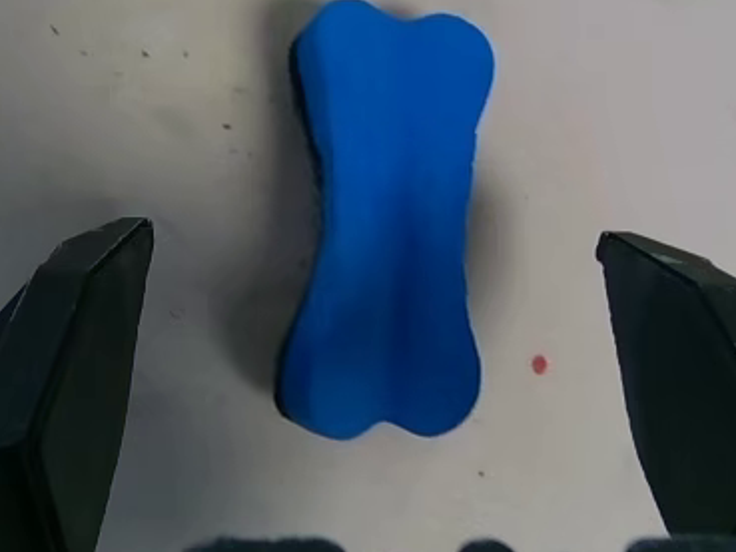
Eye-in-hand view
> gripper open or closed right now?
It's open.
> Tell me the distance from the viewpoint to the spot at column 583, row 345. Answer in a sentence.
The depth of the spot at column 583, row 345 is 14.5 cm.
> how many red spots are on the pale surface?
There is one red spot.
> What is the distance between the camera and the small blue bone-shaped eraser at column 391, row 244? Answer in a sentence.
From the viewpoint of this photo, the small blue bone-shaped eraser at column 391, row 244 is 12.5 cm away.
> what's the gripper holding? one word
Nothing
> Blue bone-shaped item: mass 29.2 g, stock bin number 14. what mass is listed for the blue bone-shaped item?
29.2 g
